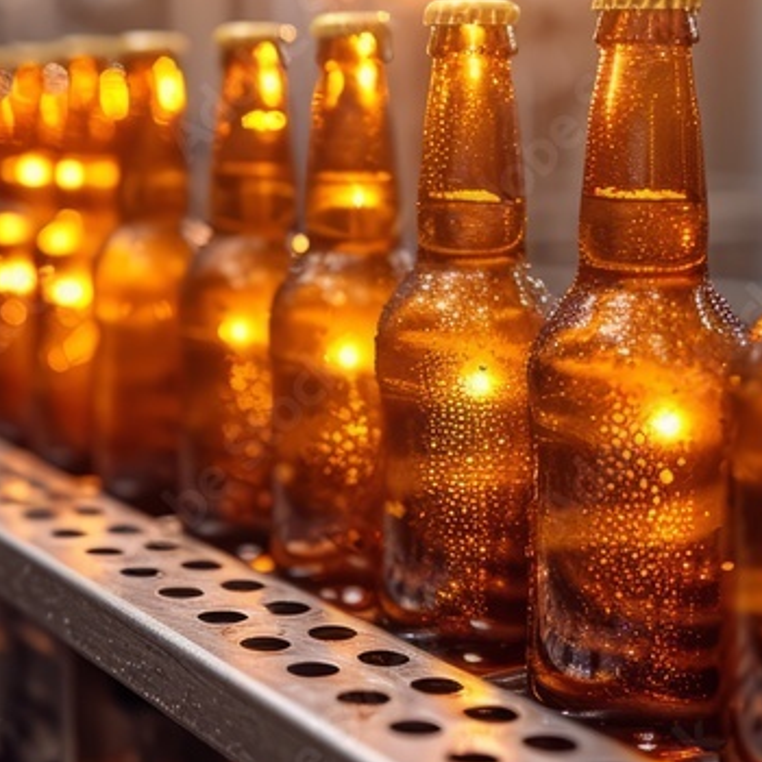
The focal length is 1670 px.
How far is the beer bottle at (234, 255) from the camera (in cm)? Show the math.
Endpoints: (257, 21), (214, 542)
Real span ~ 33.4 cm
Span in the image = sqrt((257 - 214)**2 + (542 - 21)**2) = 523 px
Depth = focal length * real span / span in the image = 1670 * 33.4 / 523 = 106.7 cm
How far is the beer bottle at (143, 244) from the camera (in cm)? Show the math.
Endpoints: (158, 32), (125, 502)
Real span ~ 33.7 cm
Span in the image = sqrt((158 - 125)**2 + (502 - 32)**2) = 471 px
Depth = focal length * real span / span in the image = 1670 * 33.7 / 471 = 119.5 cm
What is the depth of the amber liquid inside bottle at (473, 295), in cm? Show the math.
Endpoints: (485, 0), (439, 652)
Real span ~ 33.2 cm
Span in the image = sqrt((485 - 439)**2 + (652 - 0)**2) = 654 px
Depth = focal length * real span / span in the image = 1670 * 33.2 / 654 = 84.8 cm
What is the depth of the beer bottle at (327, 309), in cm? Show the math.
Endpoints: (353, 12), (315, 592)
Real span ~ 33.6 cm
Span in the image = sqrt((353 - 315)**2 + (592 - 12)**2) = 581 px
Depth = focal length * real span / span in the image = 1670 * 33.6 / 581 = 96.6 cm
